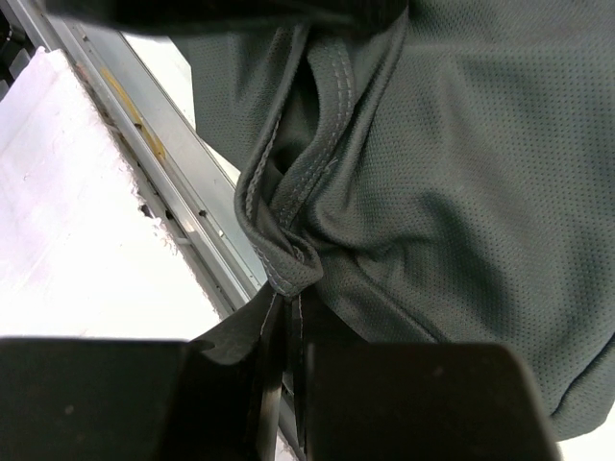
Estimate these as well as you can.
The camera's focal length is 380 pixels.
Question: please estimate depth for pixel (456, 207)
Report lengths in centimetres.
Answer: 10.9 centimeters

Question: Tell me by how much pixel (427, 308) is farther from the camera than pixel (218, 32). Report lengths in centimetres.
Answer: 4.0 centimeters

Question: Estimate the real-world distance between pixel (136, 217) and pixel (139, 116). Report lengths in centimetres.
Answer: 6.3 centimeters

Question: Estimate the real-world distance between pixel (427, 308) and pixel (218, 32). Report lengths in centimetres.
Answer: 9.8 centimeters

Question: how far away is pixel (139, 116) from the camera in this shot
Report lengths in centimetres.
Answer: 22.2 centimeters

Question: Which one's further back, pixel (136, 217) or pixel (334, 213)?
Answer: Pixel (136, 217)

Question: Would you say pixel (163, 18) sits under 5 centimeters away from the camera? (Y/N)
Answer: N

